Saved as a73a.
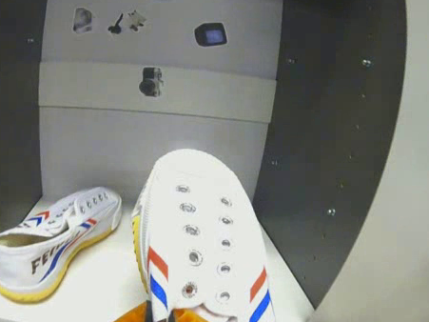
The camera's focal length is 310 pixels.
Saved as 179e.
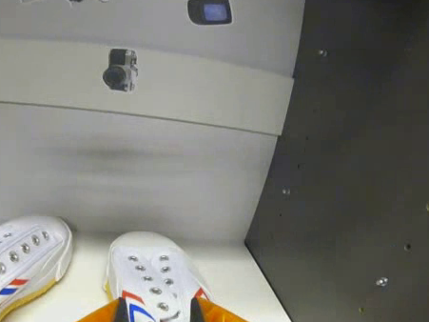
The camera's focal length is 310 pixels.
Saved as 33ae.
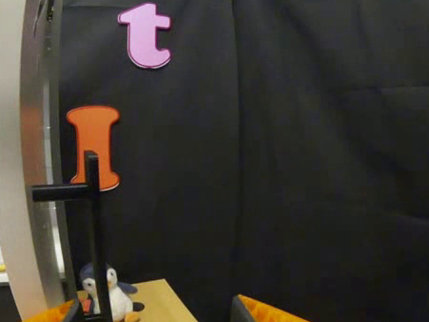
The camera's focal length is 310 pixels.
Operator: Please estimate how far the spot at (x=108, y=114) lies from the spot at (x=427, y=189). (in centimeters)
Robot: Roughly 101 centimeters.
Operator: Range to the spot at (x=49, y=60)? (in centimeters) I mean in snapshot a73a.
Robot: Roughly 38 centimeters.
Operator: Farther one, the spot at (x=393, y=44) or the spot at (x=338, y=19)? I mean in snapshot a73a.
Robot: The spot at (x=338, y=19).
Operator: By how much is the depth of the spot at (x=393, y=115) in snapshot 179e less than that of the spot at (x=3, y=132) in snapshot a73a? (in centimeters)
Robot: 11 centimeters.
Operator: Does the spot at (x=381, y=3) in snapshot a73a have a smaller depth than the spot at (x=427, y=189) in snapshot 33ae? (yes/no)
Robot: Yes.
